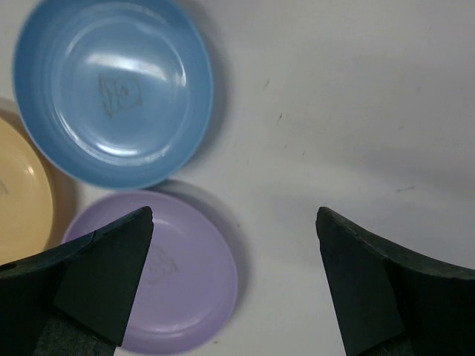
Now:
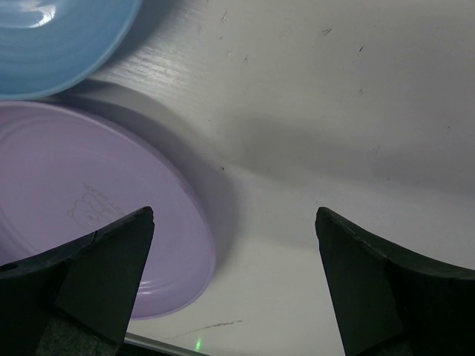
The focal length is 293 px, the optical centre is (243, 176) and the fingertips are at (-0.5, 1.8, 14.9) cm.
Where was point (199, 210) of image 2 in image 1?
[226, 251]
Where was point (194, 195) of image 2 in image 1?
[223, 242]
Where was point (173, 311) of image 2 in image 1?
[197, 346]
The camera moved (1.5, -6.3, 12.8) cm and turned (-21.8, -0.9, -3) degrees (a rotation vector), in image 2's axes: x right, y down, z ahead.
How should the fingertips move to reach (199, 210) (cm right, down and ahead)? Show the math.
In image 1: (226, 251)
Lens distortion: small
With the camera's turn undone = (226, 251) rotated by (21.8, 0.9, 3) degrees = (230, 137)
Parallax in y = 137 − 210 = -73 px
Pixels from centre = 137 − 176 = -39 px
Depth = (focal length × move down − pixels from centre × move ahead) ÷ parallax = (293 × (-6.3) − (-39) × 12.8) ÷ (-73) = (-1845.9 − (-499.2)) ÷ (-73) = -1346.7 ÷ (-73) = 18.4 cm
Right of the camera = (x − centre x) × depth ÷ focal length = (199 − 243) × 18.4 ÷ 293 = -2.8 cm
Down from the camera = (y − centre y) × depth ÷ focal length = (210 − 176) × 18.4 ÷ 293 = 2.1 cm
Offset = (right, down, depth) − fingertips = (-2.8, 2.1, 18.4) − (-0.5, 1.8, 14.9) = (-2.3, 0.3, 3.5) cm
Is that point where the fingertips would close? no
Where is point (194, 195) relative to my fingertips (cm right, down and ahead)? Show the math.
In image 1: (223, 242)
Lens distortion: small
With the camera's turn undone = (223, 242) rotated by (21.8, 0.9, 3) degrees = (227, 128)
Parallax in y = 128 − 195 = -67 px
Pixels from centre = 128 − 176 = -48 px
Depth = (focal length × move down − pixels from centre × move ahead) ÷ parallax = (293 × (-6.3) − (-48) × 12.8) ÷ (-67) = (-1845.9 − (-614.4)) ÷ (-67) = -1231.5 ÷ (-67) = 18.4 cm
Right of the camera = (x − centre x) × depth ÷ focal length = (194 − 243) × 18.4 ÷ 293 = -3.1 cm
Down from the camera = (y − centre y) × depth ÷ focal length = (195 − 176) × 18.4 ÷ 293 = 1.2 cm
Offset = (right, down, depth) − fingertips = (-3.1, 1.2, 18.4) − (-0.5, 1.8, 14.9) = (-2.6, -0.6, 3.5) cm
Is that point where the fingertips would close? no
